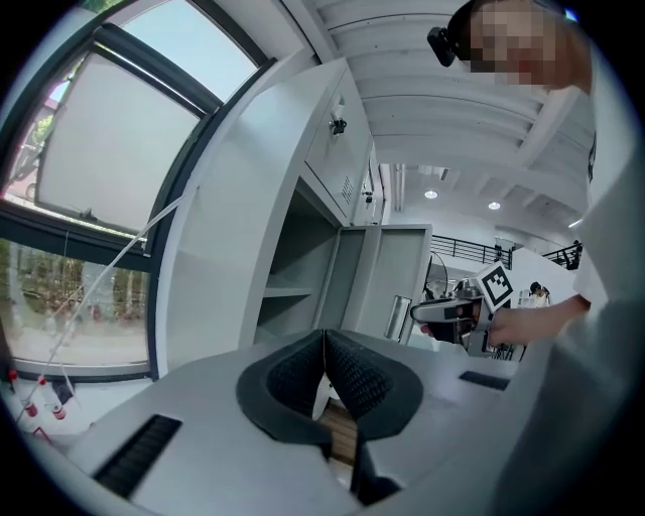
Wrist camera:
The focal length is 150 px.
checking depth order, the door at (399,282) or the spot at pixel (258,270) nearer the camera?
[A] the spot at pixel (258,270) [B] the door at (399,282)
A
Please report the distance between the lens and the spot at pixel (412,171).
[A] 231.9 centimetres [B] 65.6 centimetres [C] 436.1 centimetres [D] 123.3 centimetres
C
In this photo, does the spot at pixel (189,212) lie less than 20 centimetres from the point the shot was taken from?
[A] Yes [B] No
B
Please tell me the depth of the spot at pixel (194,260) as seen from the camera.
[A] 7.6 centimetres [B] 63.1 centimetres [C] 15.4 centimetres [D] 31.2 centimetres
D
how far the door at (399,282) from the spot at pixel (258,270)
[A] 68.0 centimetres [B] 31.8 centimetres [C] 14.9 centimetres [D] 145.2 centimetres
B
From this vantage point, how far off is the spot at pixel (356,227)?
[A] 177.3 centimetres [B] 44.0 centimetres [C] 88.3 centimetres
B
